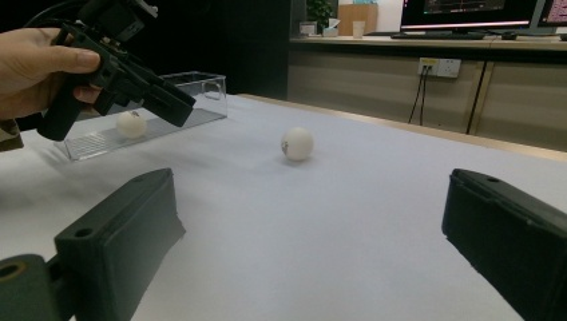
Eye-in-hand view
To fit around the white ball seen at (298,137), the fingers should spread 38 millimetres.
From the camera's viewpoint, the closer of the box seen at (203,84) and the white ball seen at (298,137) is the white ball.
